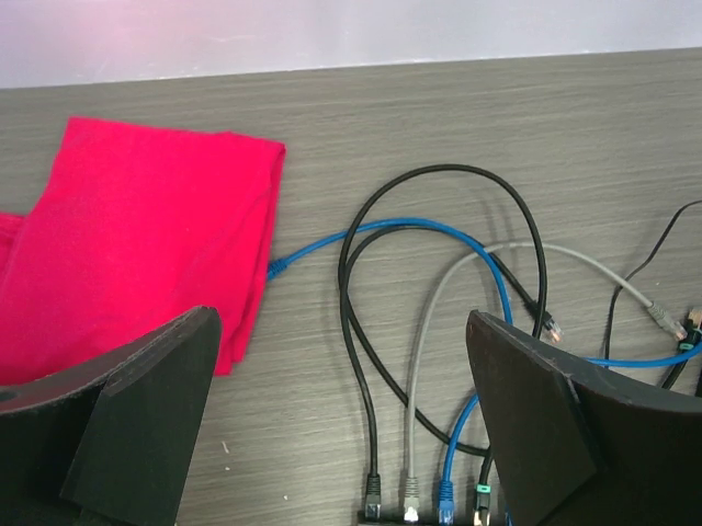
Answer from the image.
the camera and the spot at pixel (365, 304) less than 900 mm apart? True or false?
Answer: True.
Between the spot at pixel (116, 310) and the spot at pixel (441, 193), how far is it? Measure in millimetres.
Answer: 313 mm.
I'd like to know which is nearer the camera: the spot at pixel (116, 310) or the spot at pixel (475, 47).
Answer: The spot at pixel (116, 310).
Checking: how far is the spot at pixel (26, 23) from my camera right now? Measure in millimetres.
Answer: 347 mm.
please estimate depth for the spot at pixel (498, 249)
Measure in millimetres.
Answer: 428 mm.
